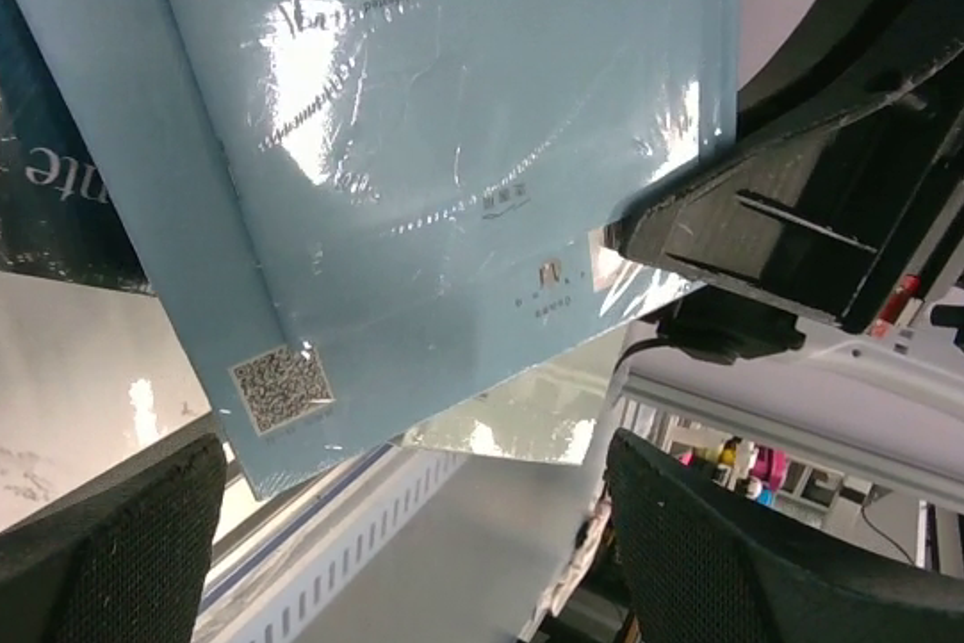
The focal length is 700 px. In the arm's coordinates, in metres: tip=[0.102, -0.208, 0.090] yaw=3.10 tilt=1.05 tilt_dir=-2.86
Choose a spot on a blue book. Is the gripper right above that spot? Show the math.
Blue book: at (307, 405)
Going straight down, the gripper lands at: (329, 404)
Gap right in the picture ≈ -0.004 m
Gap up in the picture ≈ 0.001 m
Picture right, in the arm's axes = (cos(yaw), sin(yaw)) = (cos(3.10), sin(3.10)) = (-0.999, 0.042)
Picture up, in the arm's axes = (-sin(yaw), cos(yaw)) = (-0.042, -0.999)
Move = gap right × picture right + gap up × picture up = -0.004 × (-0.999, 0.042) + 0.001 × (-0.042, -0.999) = (0.004, -0.001) m
New position = tip + move = (0.102, -0.208) + (0.004, -0.001) = (0.106, -0.209) m
Distance to move = √(0.004² + (-0.001)²) = 0.004 m
Lined up (within 0.02 m)? 0.004 < 0.02, so yes
